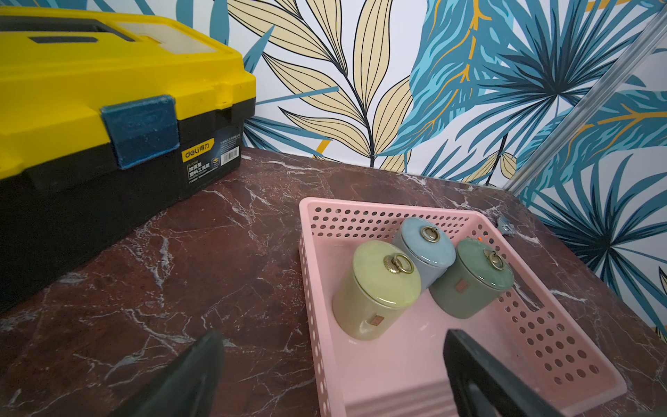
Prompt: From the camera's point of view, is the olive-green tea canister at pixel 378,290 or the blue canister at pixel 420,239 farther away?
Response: blue canister

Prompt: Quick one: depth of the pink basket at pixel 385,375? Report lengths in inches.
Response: 10.5

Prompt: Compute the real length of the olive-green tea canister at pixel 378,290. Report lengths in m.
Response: 0.111

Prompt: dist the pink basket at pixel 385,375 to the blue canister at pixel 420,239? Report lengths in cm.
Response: 15.5

